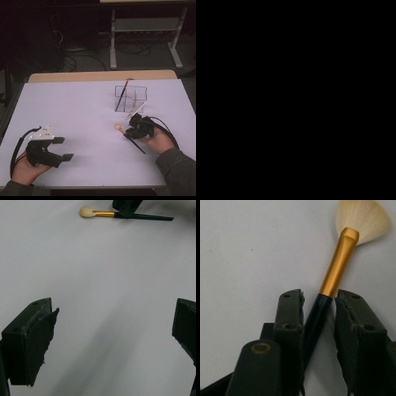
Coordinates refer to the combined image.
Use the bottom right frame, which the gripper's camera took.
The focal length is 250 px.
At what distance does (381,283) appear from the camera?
11.6cm

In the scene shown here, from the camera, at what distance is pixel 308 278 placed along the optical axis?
0.12m

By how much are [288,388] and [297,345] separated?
15mm

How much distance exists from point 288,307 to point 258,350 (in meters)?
0.02

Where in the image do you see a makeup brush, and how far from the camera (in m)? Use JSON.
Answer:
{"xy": [341, 262], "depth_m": 0.113}

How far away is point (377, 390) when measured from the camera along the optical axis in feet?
0.24

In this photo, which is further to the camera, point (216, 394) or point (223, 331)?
point (223, 331)

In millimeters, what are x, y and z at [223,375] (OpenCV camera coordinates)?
(-34, 35, 111)

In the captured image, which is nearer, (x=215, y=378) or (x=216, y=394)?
(x=216, y=394)

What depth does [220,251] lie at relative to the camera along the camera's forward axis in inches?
4.89

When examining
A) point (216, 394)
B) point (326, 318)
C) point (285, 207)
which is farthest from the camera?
point (285, 207)

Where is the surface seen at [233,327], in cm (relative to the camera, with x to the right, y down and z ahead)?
(-3.1, 1.4, 11.5)

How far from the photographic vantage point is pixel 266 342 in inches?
2.77

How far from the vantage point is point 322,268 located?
0.12 meters

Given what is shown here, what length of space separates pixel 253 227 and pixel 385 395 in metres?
0.10

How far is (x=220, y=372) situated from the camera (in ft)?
0.36

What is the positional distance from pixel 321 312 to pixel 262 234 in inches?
2.14

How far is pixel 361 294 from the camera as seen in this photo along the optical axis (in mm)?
115
